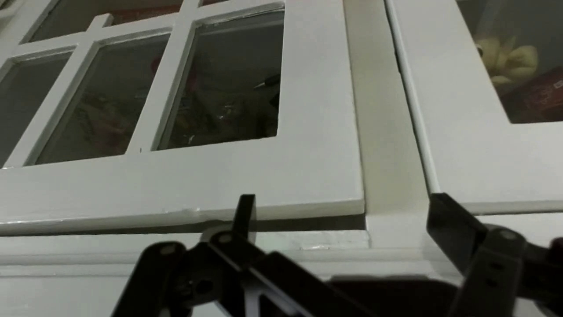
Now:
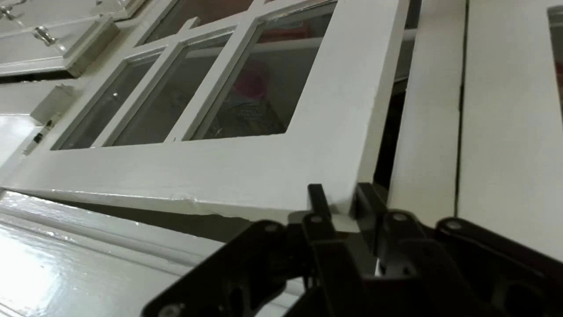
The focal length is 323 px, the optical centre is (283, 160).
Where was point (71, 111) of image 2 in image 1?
out of view
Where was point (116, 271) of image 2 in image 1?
[69, 299]
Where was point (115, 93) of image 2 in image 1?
[1, 98]
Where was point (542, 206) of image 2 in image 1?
[488, 139]
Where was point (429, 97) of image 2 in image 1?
[371, 63]
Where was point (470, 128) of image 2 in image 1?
[415, 85]
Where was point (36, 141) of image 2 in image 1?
out of view
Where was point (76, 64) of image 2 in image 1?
out of view
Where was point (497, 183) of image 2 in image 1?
[449, 126]
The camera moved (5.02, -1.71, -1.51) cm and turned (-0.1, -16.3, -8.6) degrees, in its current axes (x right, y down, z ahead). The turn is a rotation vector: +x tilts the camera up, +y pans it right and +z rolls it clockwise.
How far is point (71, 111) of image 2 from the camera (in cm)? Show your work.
Same point in image 1: out of view, so can't triangulate
Depth by eye ≈ 49.5 cm
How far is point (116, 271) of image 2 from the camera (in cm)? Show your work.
Same point in image 1: (69, 299)
Lens distortion: small
Without the rotation = (69, 299) rotated by (0.1, 16.3, 8.6) degrees = (168, 257)
Shift in x = 168 − 116 = 52 px
Pixels from centre = 168 − 283 = -115 px
Depth = (focal length × move right − pixels from centre × move ahead) / shift = (323 × 5.02 − (-115) × (-1.51)) / 52 = (1621.46 − 173.65) / 52 = 1447.81 / 52 = 27.8 cm
